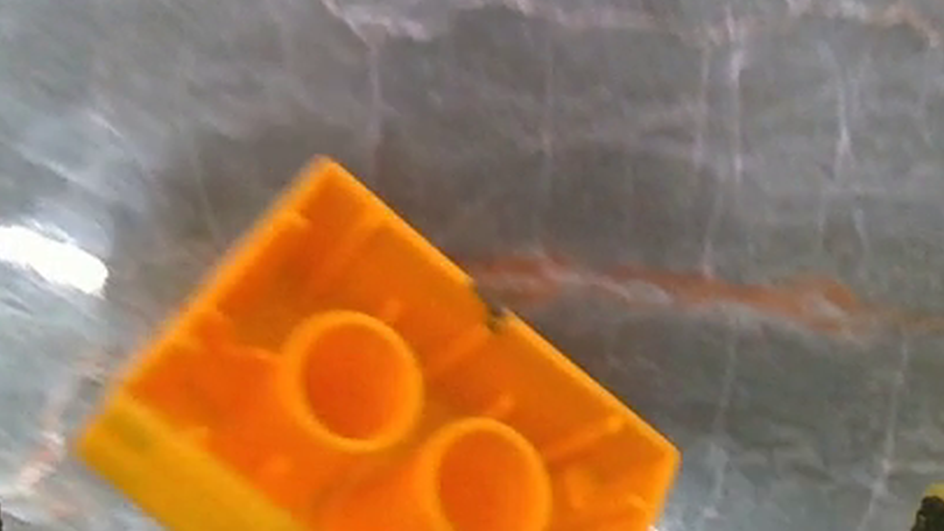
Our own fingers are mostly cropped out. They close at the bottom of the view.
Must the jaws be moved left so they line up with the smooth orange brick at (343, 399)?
Yes

